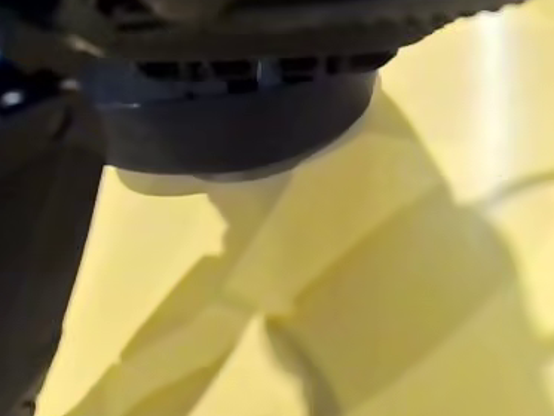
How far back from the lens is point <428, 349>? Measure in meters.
Estimated at 0.115 m.
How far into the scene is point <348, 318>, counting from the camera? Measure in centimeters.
It's 12.3 cm away.
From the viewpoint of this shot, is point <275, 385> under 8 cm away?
nope
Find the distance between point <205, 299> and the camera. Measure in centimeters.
Point <205, 299> sits about 13.4 cm away.
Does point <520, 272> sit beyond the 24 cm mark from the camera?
nope
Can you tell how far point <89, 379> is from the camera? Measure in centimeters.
I'd say 12.8 cm.
